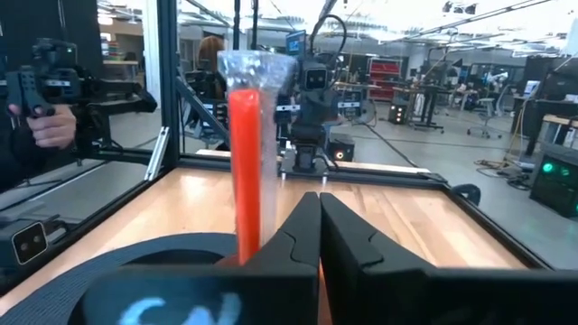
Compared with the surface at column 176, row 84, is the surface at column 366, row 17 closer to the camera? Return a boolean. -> false
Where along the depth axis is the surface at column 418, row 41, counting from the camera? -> 4.351 metres
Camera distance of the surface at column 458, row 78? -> 4.506 metres
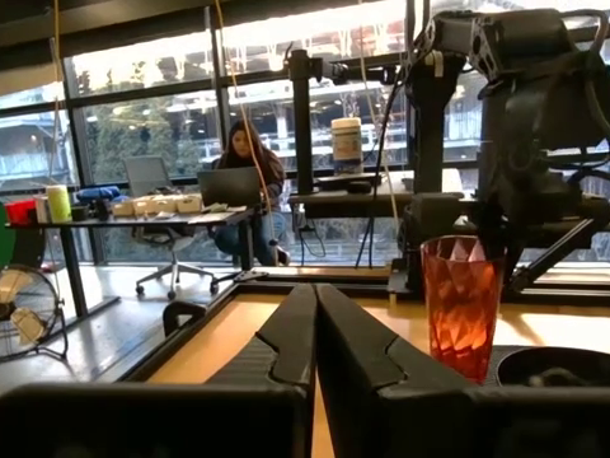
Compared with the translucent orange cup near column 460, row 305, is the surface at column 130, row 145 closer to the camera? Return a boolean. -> false
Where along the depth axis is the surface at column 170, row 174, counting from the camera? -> 3.503 metres
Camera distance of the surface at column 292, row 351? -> 0.068 metres
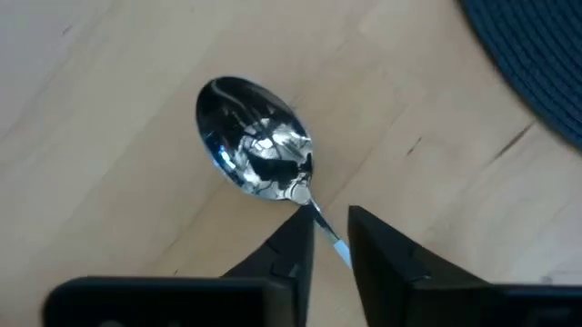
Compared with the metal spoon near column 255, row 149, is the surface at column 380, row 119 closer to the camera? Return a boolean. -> false
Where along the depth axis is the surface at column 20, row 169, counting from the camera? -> 0.114 metres
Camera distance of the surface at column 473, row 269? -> 0.134 metres
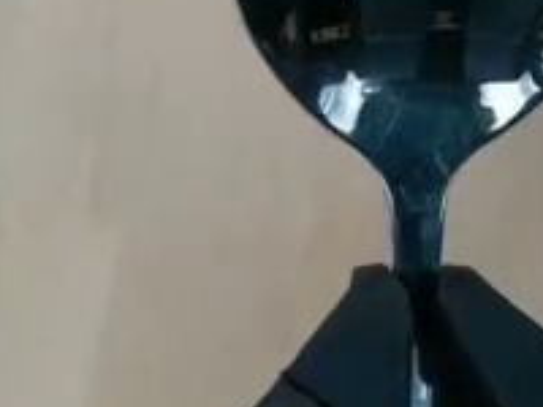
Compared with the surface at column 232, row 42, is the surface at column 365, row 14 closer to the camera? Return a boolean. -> true
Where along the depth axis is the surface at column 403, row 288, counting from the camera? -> 0.096 metres
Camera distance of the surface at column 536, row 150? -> 0.168 metres
